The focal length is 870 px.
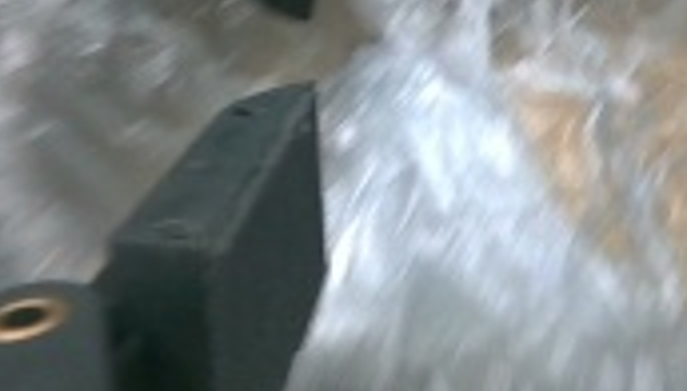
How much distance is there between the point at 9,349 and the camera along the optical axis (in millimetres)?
69

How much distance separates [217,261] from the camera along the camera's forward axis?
7.4 centimetres

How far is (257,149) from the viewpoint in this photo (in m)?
0.09

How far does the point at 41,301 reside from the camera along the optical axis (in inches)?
2.89

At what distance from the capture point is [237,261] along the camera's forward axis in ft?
0.25

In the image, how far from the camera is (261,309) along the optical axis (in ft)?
0.28
